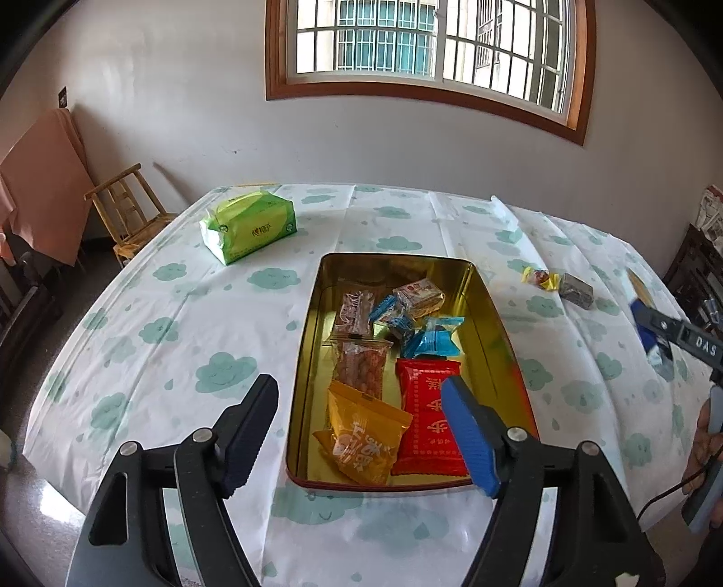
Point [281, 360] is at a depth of 260 millimetres.
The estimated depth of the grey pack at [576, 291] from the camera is 324 millimetres.
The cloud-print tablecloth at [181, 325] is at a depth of 284 millimetres.
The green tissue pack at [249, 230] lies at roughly 369 millimetres from the camera.
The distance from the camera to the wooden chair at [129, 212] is 1077 millimetres.
